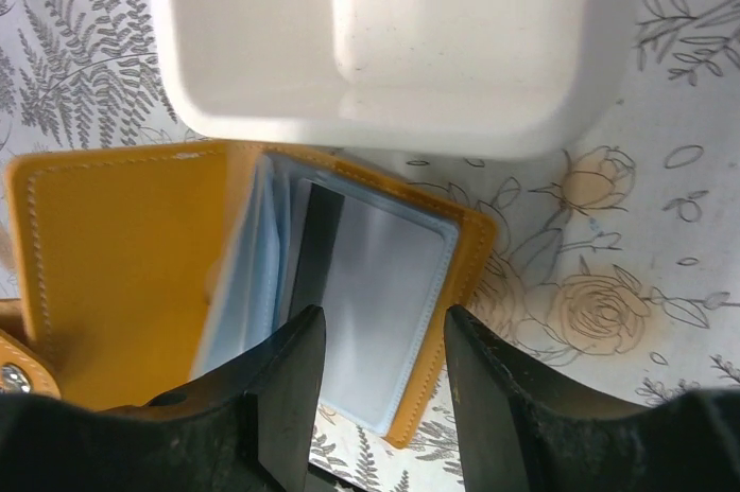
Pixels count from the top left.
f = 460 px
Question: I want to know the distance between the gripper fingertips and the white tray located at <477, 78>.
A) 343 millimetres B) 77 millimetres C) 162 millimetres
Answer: B) 77 millimetres

